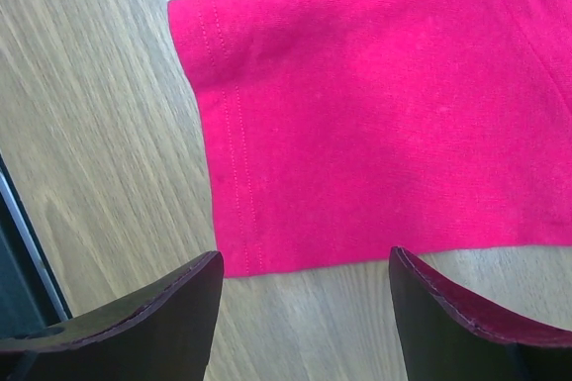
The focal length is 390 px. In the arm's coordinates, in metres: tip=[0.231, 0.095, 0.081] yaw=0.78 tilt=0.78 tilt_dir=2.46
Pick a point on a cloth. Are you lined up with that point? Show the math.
Cloth: at (423, 110)
Going straight down, the gripper lands at: (321, 232)
Offset right in the image ≈ 0.052 m
Offset up in the image ≈ 0.061 m
Image right, in the arm's axes = (cos(yaw), sin(yaw)) = (cos(0.78), sin(0.78)) = (0.711, 0.703)
Image up, in the arm's axes = (-sin(yaw), cos(yaw)) = (-0.703, 0.711)
Move = offset right × image right + offset up × image up = 0.052 × (0.711, 0.703) + 0.061 × (-0.703, 0.711) = (-0.006, 0.080) m
New position = tip + move = (0.231, 0.095) + (-0.006, 0.080) = (0.225, 0.175) m
Distance to move = √((-0.006)² + 0.080²) = 0.080 m
Lined up (within 0.02 m)? 0.080 ≥ 0.02, so no
